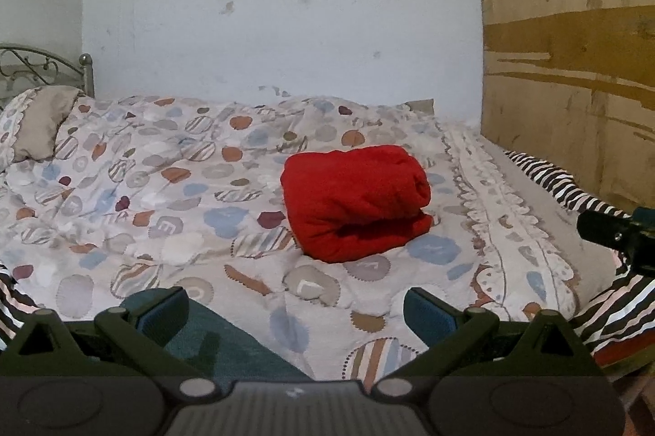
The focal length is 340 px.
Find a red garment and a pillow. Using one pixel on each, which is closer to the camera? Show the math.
Red garment: at (354, 200), depth ≈ 37.6 cm
Pillow: at (32, 130), depth ≈ 71.9 cm
Depths: 37.6 < 71.9
Closer to the camera: red garment
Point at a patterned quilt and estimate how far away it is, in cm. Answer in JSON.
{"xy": [166, 184], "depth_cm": 61.6}
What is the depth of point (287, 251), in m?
0.40
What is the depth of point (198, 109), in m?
0.91
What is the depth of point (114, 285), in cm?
35.8
